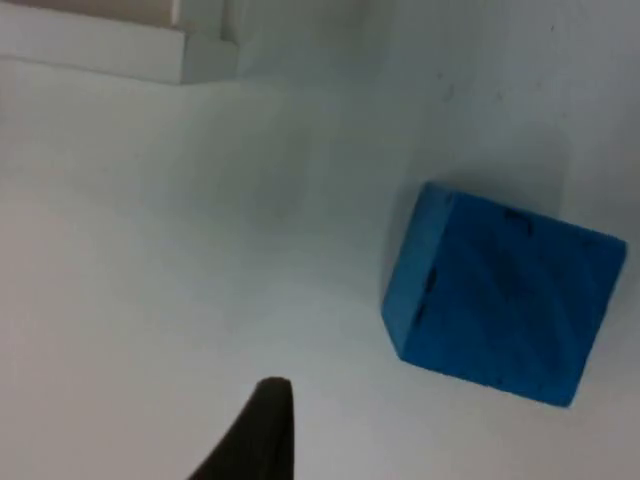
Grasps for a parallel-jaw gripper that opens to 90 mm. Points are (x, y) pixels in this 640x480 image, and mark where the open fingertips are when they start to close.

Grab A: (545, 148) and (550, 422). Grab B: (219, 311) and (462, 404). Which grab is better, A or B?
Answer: A

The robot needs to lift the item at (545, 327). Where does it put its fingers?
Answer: [[356, 242], [589, 361]]

